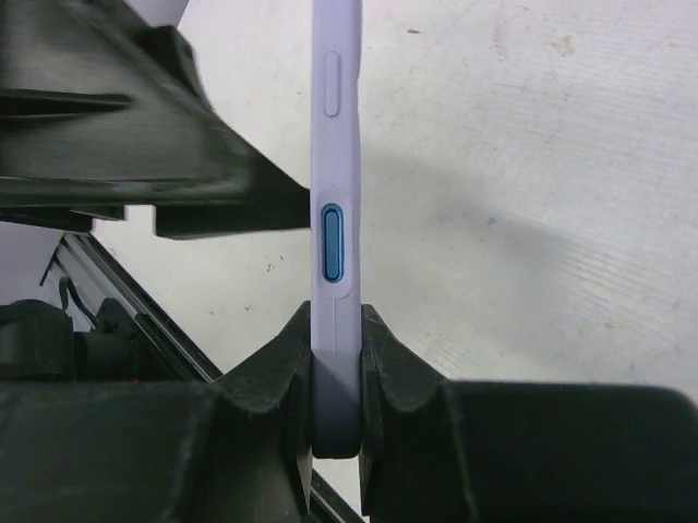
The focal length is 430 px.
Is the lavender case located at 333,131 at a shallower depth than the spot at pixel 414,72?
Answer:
yes
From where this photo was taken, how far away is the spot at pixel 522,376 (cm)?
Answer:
Approximately 25.4 cm.
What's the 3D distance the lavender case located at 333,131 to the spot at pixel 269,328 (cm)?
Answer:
Best guess: 29.4 cm.
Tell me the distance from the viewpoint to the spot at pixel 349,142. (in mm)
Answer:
Close to 103 mm.
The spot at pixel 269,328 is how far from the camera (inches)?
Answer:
The spot at pixel 269,328 sits about 14.8 in away.
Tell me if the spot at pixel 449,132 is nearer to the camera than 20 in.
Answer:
yes
